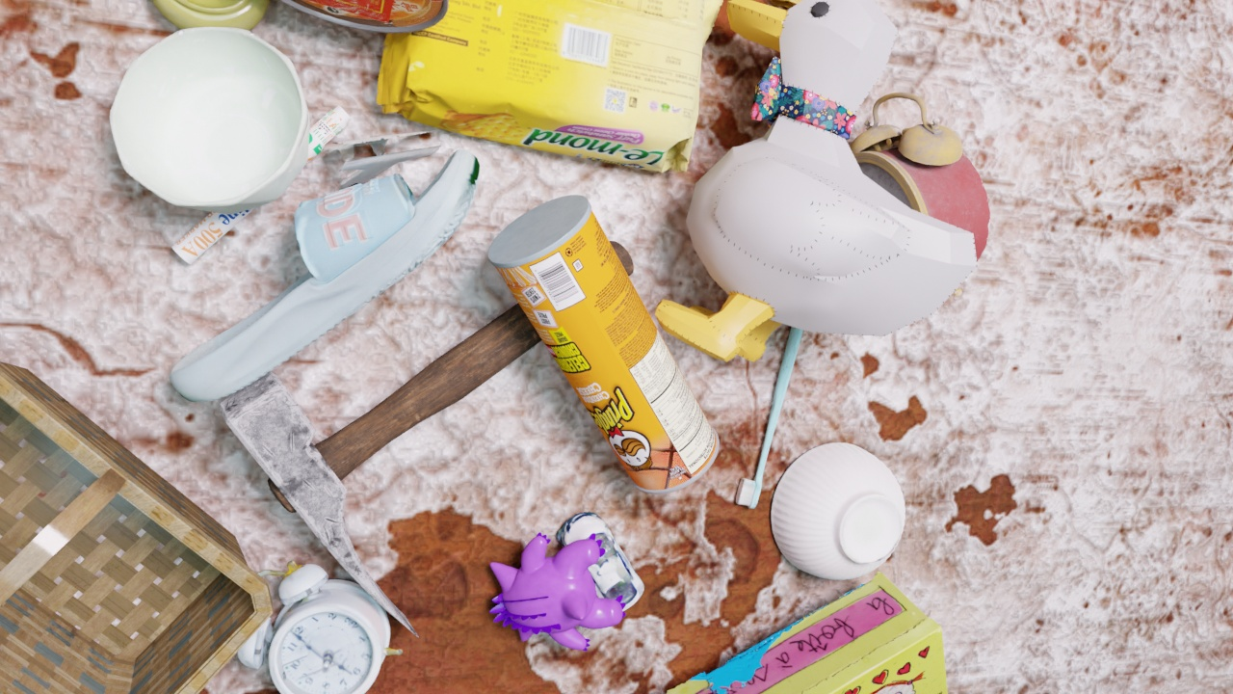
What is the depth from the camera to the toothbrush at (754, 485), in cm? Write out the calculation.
Opposite edges: (795, 327), (744, 506)
Actual span across the line of sight: about 15.4 cm
Span in pixels = sqrt((795 - 744)^2 + (506 - 327)^2) = 186 px
Focal length: about 880 px
Distance = focal length * actual span / span in pixels = 880 * 15.4 / 186 = 72.9 cm
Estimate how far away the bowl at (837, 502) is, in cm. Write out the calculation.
Opposite edges: (840, 442), (840, 579)
Actual span across the line of sight: about 11.5 cm
Span in pixels = 579 - 442 = 137 px
Distance = focal length * actual span / span in pixels = 880 * 11.5 / 137 = 73.9 cm
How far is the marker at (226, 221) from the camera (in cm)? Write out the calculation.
Opposite edges: (178, 257), (345, 112)
Actual span across the line of sight: about 15.0 cm
Span in pixels = sqrt((345 - 178)^2 + (257 - 112)^2) = 221 px
Distance = focal length * actual span / span in pixels = 880 * 15.0 / 221 = 59.7 cm
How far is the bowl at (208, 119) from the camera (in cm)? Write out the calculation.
Opposite edges: (109, 119), (307, 119)
Actual span across the line of sight: about 12.6 cm
Span in pixels = 307 - 109 = 198 px
Distance = focal length * actual span / span in pixels = 880 * 12.6 / 198 = 56.0 cm
